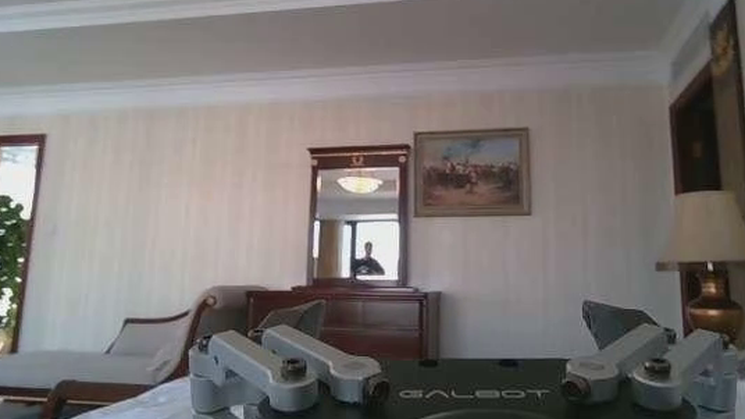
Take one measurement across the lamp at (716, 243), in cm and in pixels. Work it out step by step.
Physical size ≈ 52.8 cm
Opposite edges: (689, 319), (734, 198)
Apparent size = √((734 - 689)² + (319 - 198)²) = 129 px
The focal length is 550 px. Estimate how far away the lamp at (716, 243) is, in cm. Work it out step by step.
Depth = focal length × physical size / apparent size = 550 × 52.8 / 129 = 225.1 cm
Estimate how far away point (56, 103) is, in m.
4.420
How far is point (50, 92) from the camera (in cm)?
442.2
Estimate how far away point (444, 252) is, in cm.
370.4
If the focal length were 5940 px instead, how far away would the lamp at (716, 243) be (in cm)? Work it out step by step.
Depth = focal length × physical size / apparent size = 5940 × 52.8 / 129 = 2431.3 cm
